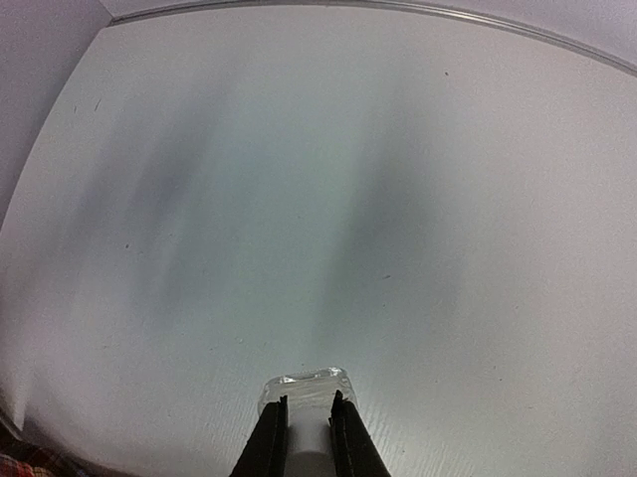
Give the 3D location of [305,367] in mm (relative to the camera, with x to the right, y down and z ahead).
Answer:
(-5, 109, 280)

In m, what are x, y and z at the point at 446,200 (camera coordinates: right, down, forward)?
(0.121, -0.035, 0.289)

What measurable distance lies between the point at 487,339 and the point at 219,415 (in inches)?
9.77

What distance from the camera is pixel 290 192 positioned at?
0.32m

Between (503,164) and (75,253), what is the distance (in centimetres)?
50.0

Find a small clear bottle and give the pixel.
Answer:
[303, 386]

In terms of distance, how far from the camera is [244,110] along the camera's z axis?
0.36 meters

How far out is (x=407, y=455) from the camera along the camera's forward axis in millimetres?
243

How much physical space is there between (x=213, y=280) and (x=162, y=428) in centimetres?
16.6

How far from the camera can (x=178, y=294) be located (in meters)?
0.32

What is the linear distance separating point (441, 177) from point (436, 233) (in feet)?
0.17

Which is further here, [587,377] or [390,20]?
[390,20]

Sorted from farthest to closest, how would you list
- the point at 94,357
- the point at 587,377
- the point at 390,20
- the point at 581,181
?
the point at 390,20 → the point at 94,357 → the point at 581,181 → the point at 587,377

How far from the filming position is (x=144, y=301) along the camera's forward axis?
32.9cm

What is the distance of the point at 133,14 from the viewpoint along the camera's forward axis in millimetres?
503

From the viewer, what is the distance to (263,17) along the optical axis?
0.40 metres

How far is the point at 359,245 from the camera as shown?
0.30 m

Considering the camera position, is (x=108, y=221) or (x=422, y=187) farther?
(x=108, y=221)
